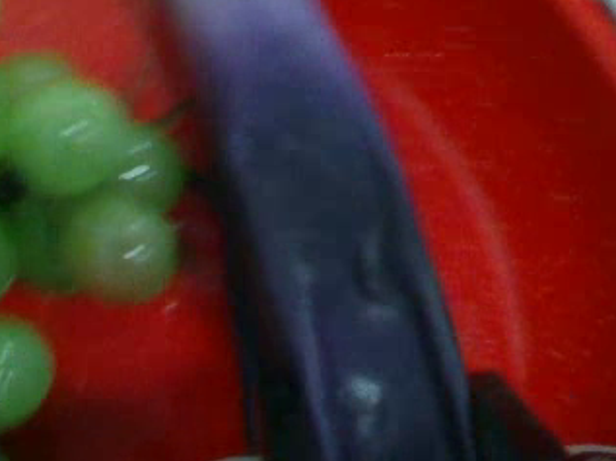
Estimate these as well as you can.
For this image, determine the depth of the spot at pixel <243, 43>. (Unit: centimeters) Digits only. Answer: 19.8
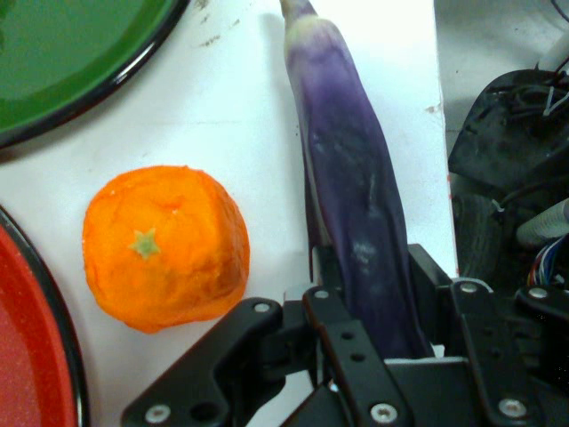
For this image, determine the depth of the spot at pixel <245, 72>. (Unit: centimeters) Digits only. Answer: 24.3
